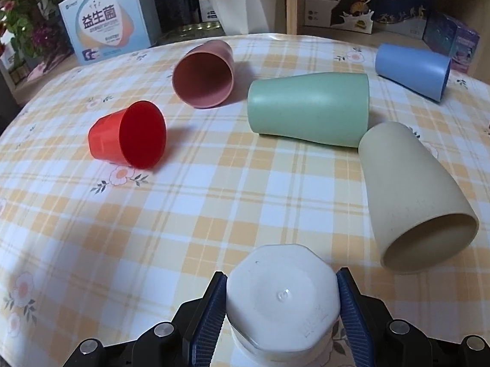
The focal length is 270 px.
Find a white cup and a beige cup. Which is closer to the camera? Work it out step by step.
White cup: pixel (282, 308), depth ~ 10.1 cm
Beige cup: pixel (413, 196), depth ~ 14.1 cm
Depths: 10.1 < 14.1
Closer to the camera: white cup
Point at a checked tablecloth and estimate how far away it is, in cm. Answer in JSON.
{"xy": [198, 196], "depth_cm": 21.8}
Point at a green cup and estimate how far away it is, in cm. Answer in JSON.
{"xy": [310, 115], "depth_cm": 21.1}
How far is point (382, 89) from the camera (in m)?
0.32
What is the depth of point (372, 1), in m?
0.45
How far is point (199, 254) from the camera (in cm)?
18.8
